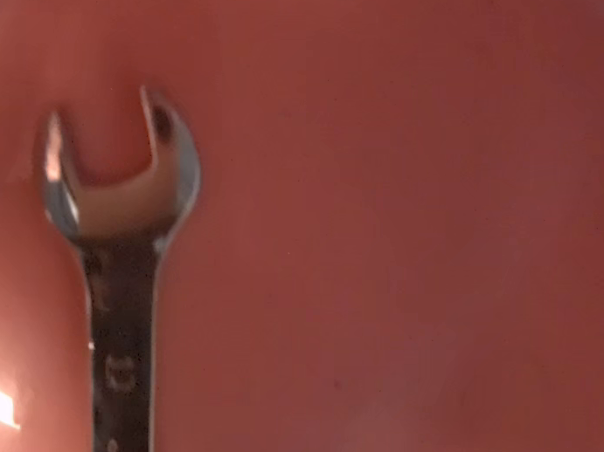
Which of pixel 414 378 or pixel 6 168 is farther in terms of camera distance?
pixel 414 378

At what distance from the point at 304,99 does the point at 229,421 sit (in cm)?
4.3

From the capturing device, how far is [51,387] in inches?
3.06

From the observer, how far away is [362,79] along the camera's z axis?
8.1cm

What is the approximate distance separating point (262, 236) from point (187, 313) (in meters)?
0.01

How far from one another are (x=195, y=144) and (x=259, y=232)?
0.01 meters

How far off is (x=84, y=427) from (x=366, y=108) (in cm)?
5.6

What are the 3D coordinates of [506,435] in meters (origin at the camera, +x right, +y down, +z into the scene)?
(0.030, 0.030, 0.099)

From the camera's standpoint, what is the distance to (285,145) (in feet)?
0.26

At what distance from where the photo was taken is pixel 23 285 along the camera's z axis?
0.244ft

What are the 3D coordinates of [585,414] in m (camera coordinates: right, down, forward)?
(0.041, 0.028, 0.103)

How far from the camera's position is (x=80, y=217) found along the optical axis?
73mm

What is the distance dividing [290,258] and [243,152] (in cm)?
1.5

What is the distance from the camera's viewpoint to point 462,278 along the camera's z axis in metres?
0.09

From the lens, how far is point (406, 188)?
0.09m

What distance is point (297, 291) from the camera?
0.276 feet

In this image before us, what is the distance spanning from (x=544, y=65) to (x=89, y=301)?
65 mm

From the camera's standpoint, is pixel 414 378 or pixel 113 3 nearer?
pixel 113 3

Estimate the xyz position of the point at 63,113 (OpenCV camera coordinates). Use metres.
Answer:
(-0.030, -0.013, 0.071)

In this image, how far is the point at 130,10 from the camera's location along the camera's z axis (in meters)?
0.07
